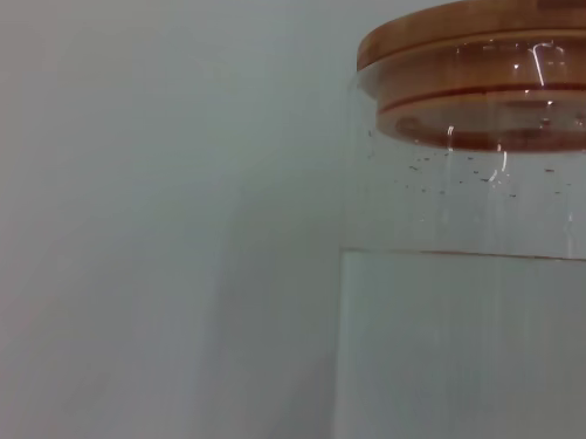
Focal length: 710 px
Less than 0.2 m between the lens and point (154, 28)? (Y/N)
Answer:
N.
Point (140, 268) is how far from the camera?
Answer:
0.37 m, roughly.
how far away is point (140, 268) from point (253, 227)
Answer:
I'd say 0.06 m.
